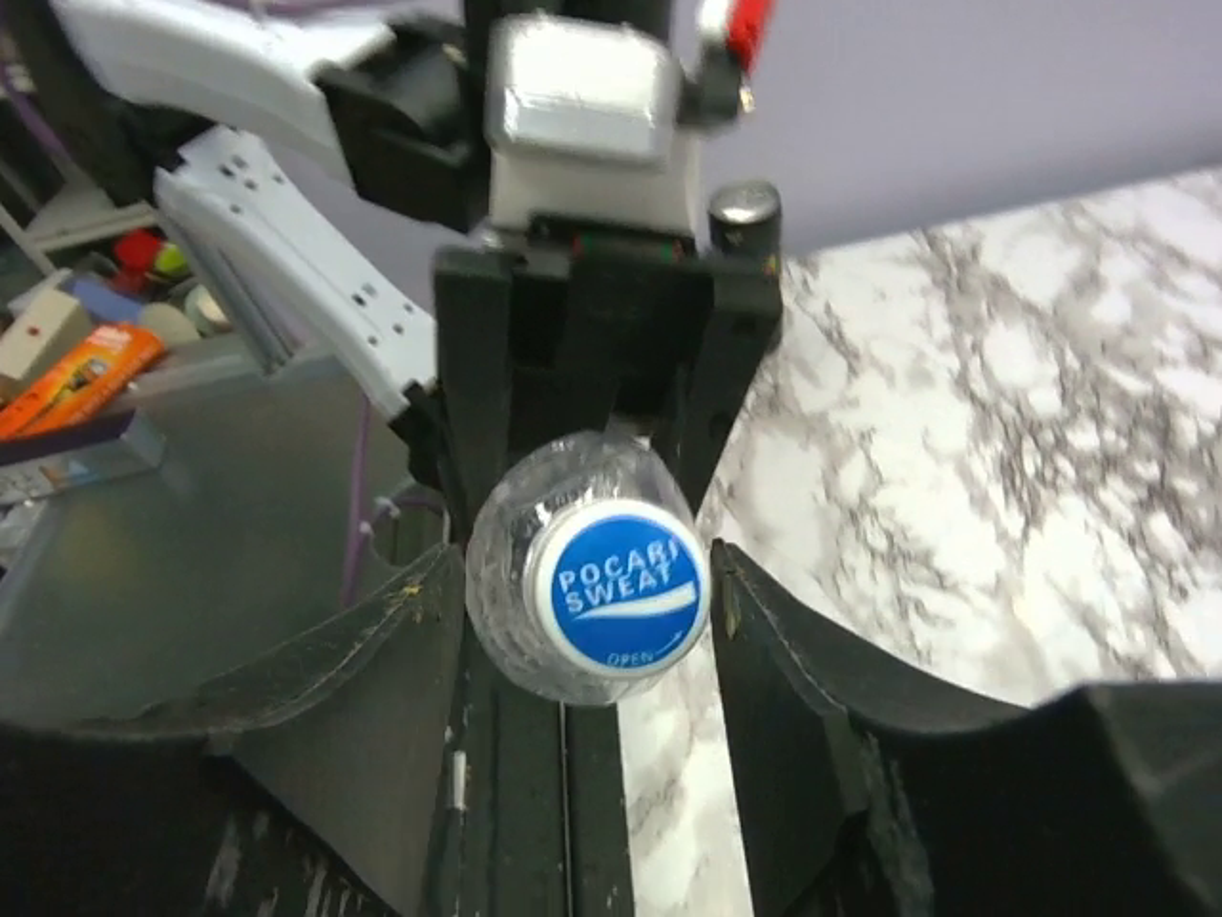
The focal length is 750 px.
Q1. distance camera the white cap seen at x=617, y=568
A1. about 11.8 cm

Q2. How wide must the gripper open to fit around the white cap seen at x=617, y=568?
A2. about 2.9 cm

